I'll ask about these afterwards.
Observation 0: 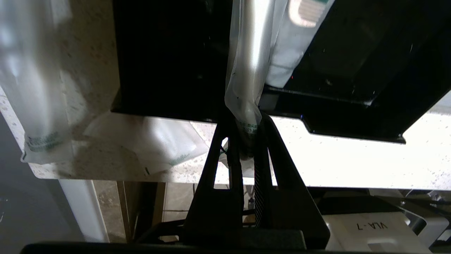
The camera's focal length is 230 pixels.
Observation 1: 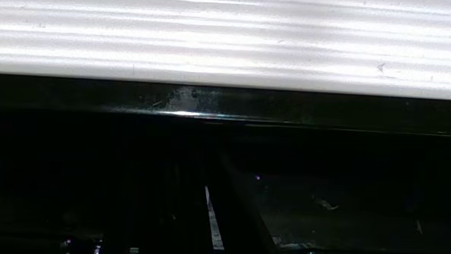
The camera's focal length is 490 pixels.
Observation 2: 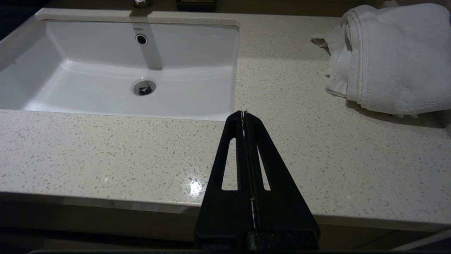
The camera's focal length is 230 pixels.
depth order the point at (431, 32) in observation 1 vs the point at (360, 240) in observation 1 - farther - The point at (360, 240) in observation 1.
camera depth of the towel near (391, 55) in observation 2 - 270 mm.
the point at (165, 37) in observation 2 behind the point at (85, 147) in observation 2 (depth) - 268 mm.
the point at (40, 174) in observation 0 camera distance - 227 mm.
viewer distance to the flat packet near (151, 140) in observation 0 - 197 mm.
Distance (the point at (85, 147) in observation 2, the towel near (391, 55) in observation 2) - 387 mm.
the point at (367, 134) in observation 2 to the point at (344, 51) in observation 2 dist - 120 mm.
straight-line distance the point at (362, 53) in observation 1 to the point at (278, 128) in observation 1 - 22 mm.
